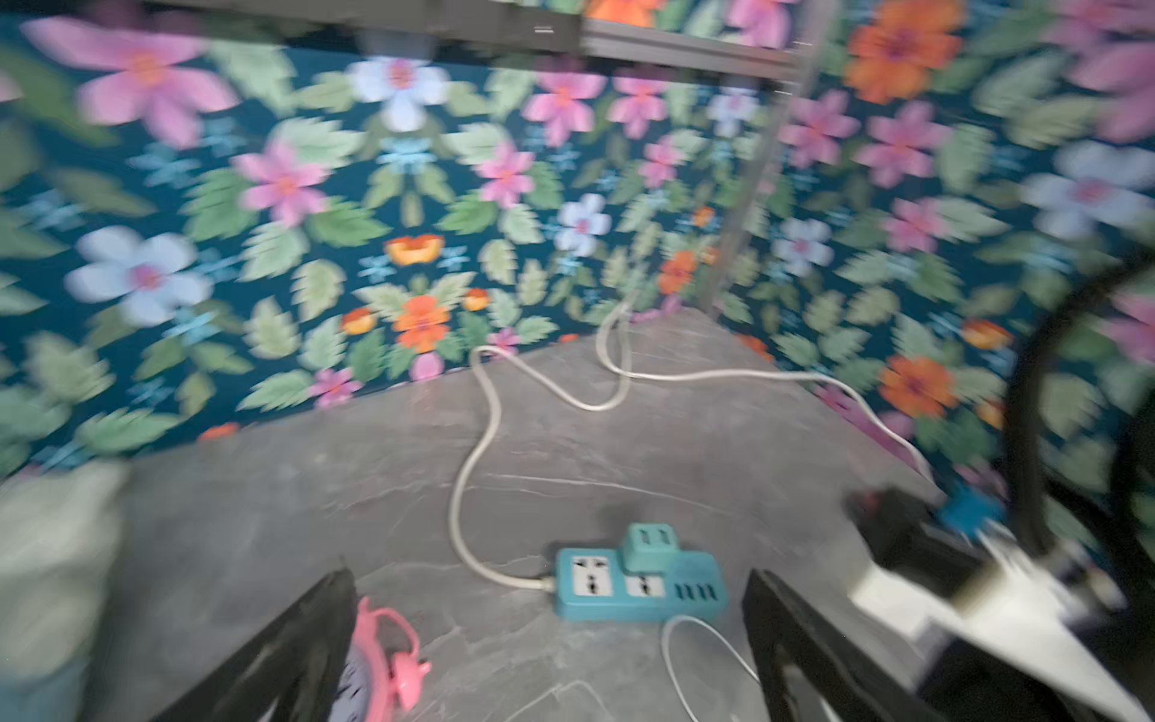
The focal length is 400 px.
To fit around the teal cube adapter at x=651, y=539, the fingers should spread 51mm.
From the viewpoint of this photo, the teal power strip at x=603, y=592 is 365mm away.
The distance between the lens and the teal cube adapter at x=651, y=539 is 364mm.
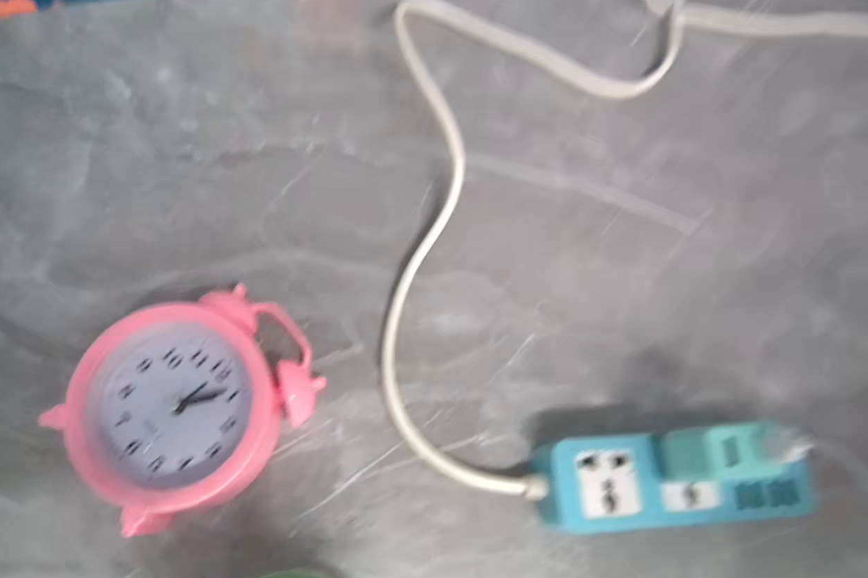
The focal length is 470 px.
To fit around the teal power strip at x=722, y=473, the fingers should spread 55mm.
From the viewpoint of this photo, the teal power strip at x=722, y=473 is 236mm away.
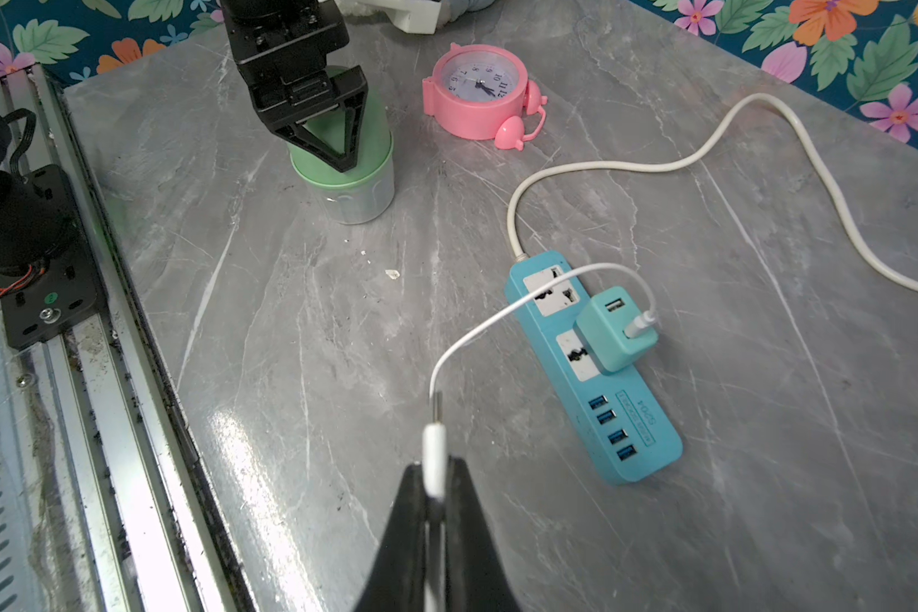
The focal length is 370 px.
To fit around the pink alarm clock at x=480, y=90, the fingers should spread 139mm.
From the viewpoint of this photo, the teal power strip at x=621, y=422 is 247mm away.
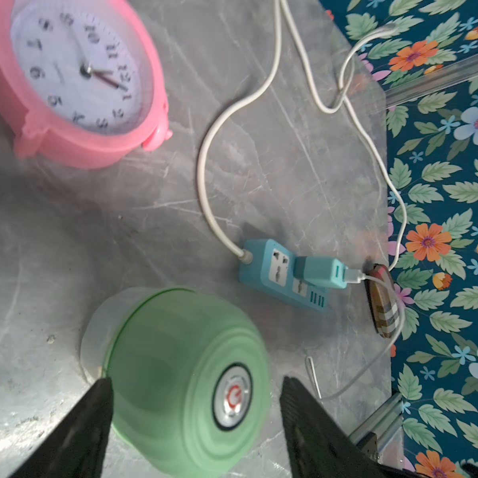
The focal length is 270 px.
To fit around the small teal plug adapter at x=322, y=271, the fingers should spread 34mm.
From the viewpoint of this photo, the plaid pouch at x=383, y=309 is 536mm away.
